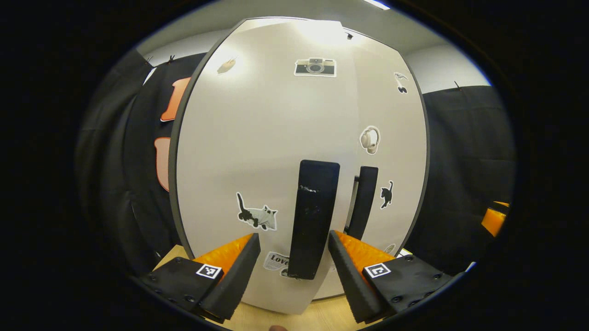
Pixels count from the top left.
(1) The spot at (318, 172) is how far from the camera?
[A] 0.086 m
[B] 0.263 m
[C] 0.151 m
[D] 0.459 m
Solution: C
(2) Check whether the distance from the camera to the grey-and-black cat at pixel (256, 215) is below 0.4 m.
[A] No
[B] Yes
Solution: B
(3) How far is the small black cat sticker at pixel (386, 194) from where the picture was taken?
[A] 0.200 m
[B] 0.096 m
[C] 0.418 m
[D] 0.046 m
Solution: A
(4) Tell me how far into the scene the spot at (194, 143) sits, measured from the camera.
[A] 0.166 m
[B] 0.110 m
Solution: A
